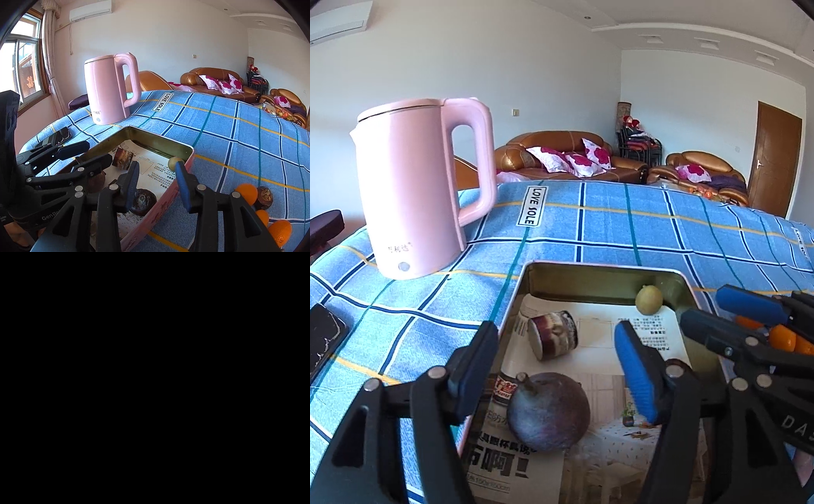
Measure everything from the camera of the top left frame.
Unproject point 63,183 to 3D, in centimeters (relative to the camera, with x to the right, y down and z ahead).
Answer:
(-8.4, 4.6, 7.6)

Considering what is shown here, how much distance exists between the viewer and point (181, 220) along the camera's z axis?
0.121 meters

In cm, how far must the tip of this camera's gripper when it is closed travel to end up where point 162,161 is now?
8.5

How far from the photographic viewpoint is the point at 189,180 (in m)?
0.086

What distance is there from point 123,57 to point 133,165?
30.1 centimetres

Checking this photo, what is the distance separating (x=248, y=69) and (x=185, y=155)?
14.029 ft

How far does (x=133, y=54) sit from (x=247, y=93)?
2.764 metres

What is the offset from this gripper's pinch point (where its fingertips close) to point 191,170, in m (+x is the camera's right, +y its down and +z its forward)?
(0.060, 0.026, 0.062)

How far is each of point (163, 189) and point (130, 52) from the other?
228.4 cm

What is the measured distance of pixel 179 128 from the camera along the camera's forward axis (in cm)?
29.5

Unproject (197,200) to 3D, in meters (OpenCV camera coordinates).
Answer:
(0.027, 0.044, 0.066)

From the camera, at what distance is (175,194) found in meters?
0.141

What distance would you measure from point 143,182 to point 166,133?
0.140m

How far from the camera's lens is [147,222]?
0.095 meters

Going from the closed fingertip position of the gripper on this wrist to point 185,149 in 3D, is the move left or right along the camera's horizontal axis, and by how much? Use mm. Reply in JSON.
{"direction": "right", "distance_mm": 44}

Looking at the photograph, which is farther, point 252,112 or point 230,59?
point 230,59

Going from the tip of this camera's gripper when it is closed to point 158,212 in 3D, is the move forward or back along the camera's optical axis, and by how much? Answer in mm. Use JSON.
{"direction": "back", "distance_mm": 18}

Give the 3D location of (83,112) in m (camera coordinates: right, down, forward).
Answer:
(-0.287, -0.083, 0.403)

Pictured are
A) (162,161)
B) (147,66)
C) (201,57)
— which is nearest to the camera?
(162,161)

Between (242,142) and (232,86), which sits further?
(232,86)

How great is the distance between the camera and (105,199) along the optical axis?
6.1 centimetres

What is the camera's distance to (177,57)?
2079 millimetres

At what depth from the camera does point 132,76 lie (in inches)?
11.93

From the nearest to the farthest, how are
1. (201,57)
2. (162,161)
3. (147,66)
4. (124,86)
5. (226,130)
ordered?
(162,161) → (226,130) → (124,86) → (147,66) → (201,57)

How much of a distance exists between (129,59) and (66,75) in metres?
2.172

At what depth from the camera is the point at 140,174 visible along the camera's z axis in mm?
191
